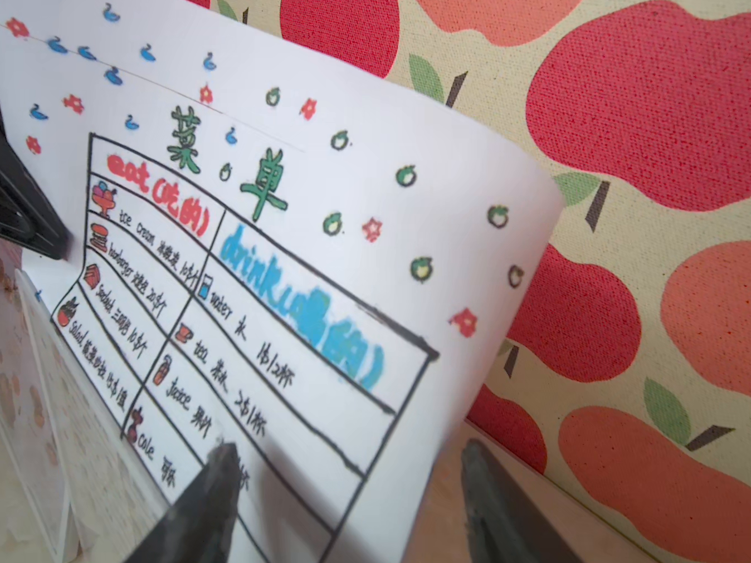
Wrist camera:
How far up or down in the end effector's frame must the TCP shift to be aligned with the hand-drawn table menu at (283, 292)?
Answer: up by 2.3 centimetres
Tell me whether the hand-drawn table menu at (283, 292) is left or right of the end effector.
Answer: left
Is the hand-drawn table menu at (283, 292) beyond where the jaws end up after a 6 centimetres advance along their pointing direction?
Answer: no
